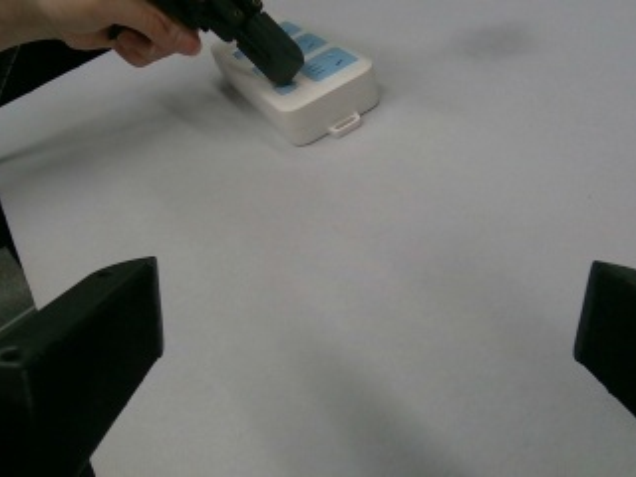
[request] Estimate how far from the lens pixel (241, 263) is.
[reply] 23.0 cm
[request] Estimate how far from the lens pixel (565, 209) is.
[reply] 19.5 cm
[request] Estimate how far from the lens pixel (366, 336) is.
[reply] 18.2 cm
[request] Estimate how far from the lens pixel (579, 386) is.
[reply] 14.6 cm
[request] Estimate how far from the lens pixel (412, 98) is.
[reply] 28.5 cm
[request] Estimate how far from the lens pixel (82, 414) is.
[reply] 7.0 cm
